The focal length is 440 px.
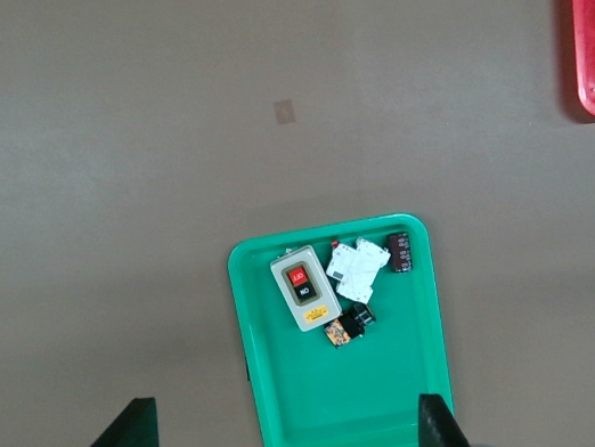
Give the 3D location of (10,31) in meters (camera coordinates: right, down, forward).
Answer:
(-0.369, -0.247, 0.592)

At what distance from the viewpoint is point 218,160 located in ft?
1.956

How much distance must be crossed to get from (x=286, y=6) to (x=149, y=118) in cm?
22.9

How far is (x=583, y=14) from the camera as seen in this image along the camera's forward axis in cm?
55.5

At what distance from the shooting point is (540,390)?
0.607 meters

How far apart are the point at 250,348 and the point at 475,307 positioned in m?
0.316

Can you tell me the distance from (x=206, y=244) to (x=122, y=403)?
0.861 feet

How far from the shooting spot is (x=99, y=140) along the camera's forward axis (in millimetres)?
600

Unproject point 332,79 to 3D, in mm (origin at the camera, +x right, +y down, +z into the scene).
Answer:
(46, -188, 581)

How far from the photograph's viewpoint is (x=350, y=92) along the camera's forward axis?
0.582 meters

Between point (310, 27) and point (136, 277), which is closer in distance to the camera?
point (310, 27)

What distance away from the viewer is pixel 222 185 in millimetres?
599

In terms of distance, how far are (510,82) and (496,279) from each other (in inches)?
10.43

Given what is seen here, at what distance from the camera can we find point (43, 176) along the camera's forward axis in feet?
1.992

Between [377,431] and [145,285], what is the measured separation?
385mm

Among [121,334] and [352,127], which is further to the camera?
[121,334]

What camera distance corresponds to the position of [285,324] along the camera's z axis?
1.996ft

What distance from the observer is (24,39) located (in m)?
0.592

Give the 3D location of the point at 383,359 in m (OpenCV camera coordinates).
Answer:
(0.121, 0.191, 0.608)

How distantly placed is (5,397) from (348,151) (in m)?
0.597
